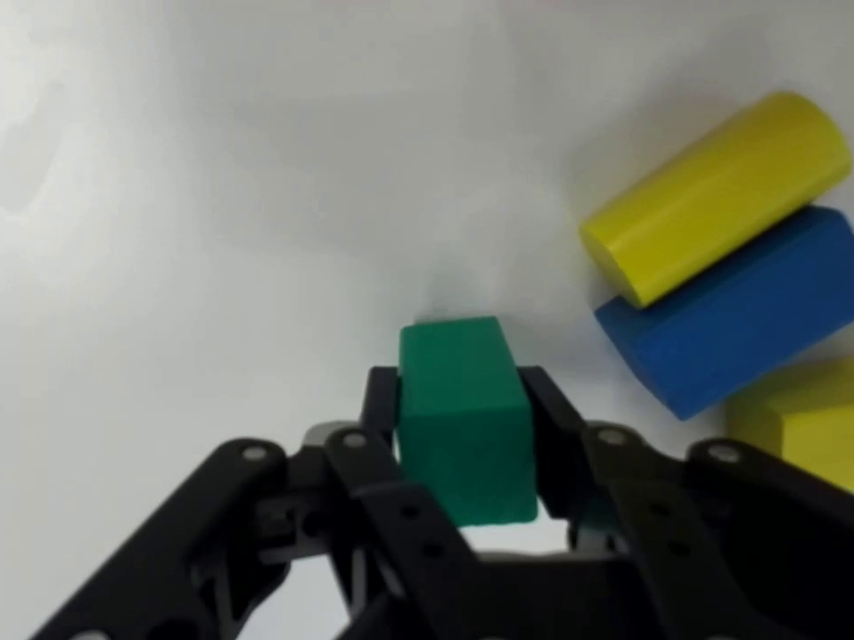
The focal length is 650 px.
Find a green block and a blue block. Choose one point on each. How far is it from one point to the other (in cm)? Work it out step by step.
Green block: at (466, 461), depth ≈ 14.6 cm
Blue block: at (752, 311), depth ≈ 17.0 cm
Gap across the image ≈ 8.6 cm
Depth gap = 17.0 - 14.6 = 2.4 cm
Straight-line distance = √(gap across the image² + depth gap²) = √(8.6² + 2.4²) = 8.9 cm
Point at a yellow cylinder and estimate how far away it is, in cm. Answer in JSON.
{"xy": [717, 200], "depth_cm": 16.5}
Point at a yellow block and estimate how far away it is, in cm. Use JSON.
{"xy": [841, 422], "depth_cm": 17.9}
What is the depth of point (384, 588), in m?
0.09
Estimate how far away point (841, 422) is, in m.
0.18
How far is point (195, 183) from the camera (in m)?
0.20
